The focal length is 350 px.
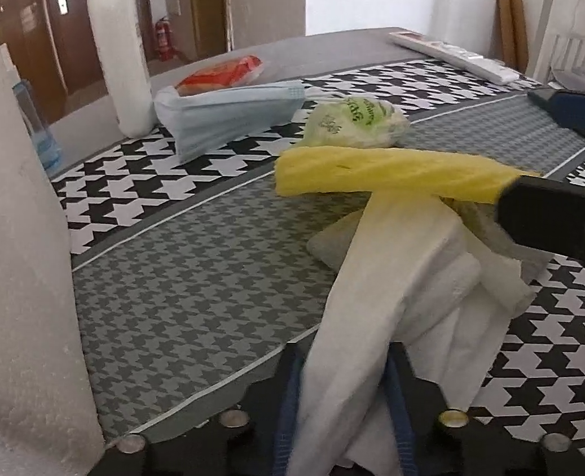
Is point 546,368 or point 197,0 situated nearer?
point 546,368

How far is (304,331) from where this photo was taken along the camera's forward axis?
132 millimetres

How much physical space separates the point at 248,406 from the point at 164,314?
2.89 inches

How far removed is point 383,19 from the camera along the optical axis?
129.3cm

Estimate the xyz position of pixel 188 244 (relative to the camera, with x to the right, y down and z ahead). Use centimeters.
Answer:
(-5.3, 0.3, 17.0)

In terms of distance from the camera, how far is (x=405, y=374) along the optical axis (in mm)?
90

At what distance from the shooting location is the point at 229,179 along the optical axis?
205 millimetres

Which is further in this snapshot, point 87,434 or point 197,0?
point 197,0

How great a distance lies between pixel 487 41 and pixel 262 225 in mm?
2297

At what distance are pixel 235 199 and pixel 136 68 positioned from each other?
0.149 m

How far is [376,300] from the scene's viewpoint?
4.31 inches

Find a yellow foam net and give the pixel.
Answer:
(396, 175)

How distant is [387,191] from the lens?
0.134 m

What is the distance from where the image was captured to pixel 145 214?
0.190 meters

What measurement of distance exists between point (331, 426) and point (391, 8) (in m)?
1.654

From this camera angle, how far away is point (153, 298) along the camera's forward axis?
0.148m

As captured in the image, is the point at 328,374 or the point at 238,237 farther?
the point at 238,237

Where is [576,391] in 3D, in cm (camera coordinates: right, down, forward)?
(11.6, 6.3, 9.7)
